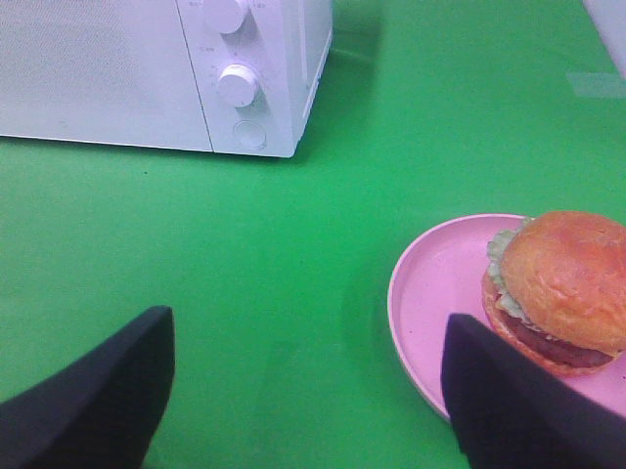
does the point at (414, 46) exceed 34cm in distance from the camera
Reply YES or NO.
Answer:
YES.
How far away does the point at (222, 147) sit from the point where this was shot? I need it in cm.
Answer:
53
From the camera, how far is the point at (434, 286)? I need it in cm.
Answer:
42
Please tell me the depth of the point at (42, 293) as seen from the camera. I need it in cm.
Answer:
45
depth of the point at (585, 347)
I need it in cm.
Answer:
31
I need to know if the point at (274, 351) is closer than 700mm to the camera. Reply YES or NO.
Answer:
YES.
